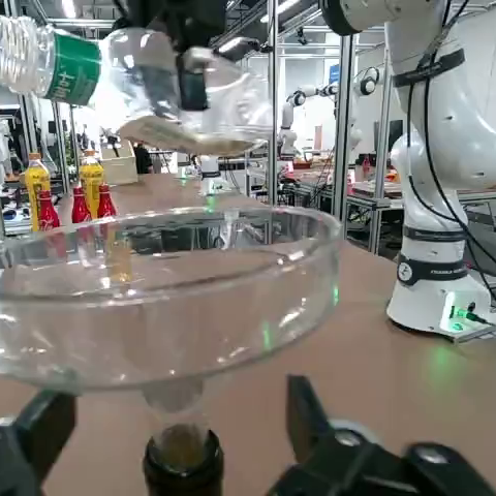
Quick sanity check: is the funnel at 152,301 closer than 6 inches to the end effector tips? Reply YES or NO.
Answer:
YES
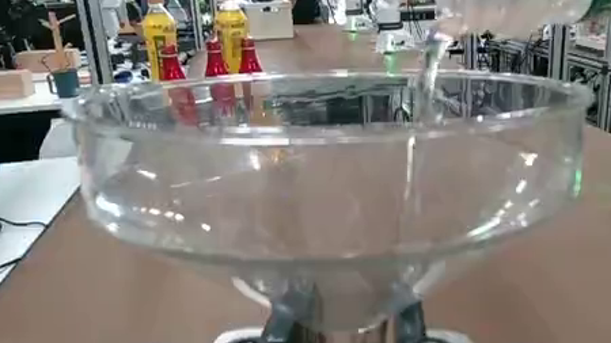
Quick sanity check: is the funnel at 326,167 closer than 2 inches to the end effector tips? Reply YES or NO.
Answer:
NO
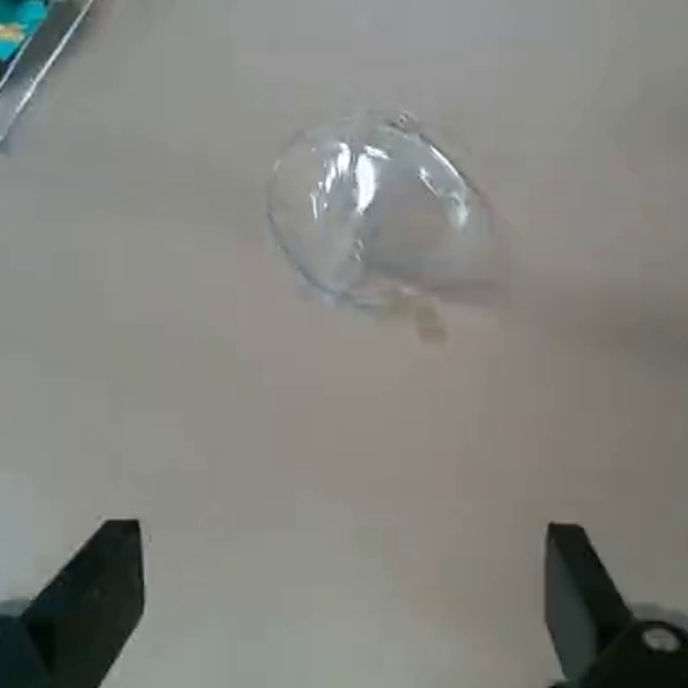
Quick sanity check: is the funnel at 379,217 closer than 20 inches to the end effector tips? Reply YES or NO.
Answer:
YES
